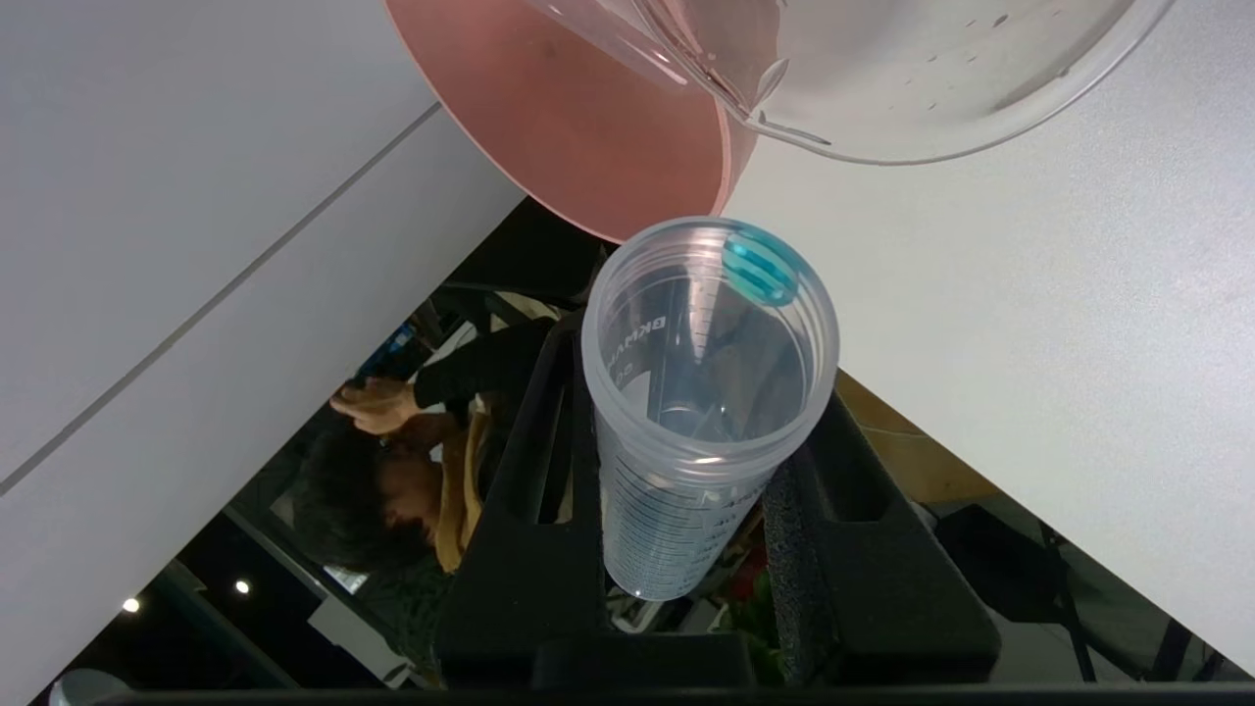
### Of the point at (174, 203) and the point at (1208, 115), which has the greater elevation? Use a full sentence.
Of the point at (174, 203) and the point at (1208, 115), the point at (174, 203) is higher.

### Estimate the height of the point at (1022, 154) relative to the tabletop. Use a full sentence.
The point at (1022, 154) is 0.0 centimetres above the tabletop.

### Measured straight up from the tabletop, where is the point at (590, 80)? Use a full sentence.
The point at (590, 80) is 3.1 centimetres above the tabletop.

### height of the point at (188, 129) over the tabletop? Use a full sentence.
Relative to the tabletop, the height of the point at (188, 129) is 15.0 centimetres.

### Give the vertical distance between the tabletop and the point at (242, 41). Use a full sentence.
Relative to the tabletop, the height of the point at (242, 41) is 11.0 centimetres.

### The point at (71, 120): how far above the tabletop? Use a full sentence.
Relative to the tabletop, the height of the point at (71, 120) is 18.0 centimetres.

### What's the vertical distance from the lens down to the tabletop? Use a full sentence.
The lens's height over the tabletop is 18.8 centimetres.

